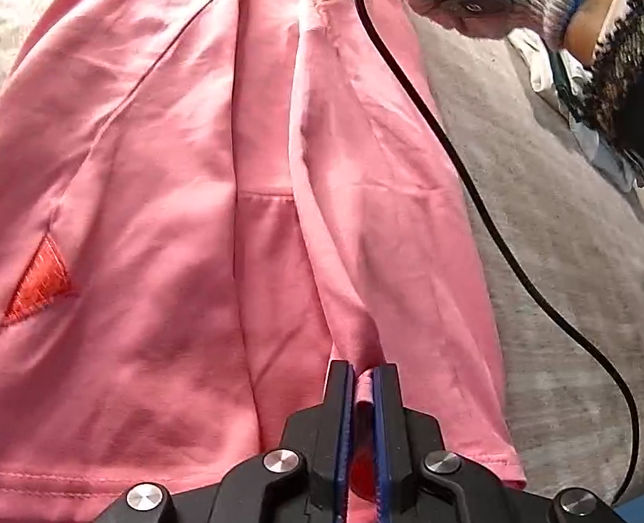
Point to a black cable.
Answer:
(503, 244)

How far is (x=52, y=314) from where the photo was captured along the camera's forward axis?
112 millimetres

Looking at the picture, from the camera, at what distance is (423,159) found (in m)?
0.237

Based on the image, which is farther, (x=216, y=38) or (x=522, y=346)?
(x=522, y=346)

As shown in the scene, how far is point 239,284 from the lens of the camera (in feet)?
0.500

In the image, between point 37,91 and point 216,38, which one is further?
point 216,38

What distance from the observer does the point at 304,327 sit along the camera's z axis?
0.160 metres

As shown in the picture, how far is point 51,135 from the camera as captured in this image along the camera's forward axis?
13.5cm

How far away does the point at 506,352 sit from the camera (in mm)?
221

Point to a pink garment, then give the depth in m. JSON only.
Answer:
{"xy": [148, 171], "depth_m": 0.151}

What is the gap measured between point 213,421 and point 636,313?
392 mm

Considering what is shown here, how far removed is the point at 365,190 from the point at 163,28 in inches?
5.10

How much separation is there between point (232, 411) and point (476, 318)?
0.420 feet

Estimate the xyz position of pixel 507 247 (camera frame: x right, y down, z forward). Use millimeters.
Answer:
(119, -9, 267)

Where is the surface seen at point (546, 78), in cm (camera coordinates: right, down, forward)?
(26.4, -22.3, 45.0)

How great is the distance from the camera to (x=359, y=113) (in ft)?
0.757

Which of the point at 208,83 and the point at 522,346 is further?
the point at 522,346

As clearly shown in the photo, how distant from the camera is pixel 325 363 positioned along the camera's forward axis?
0.157m
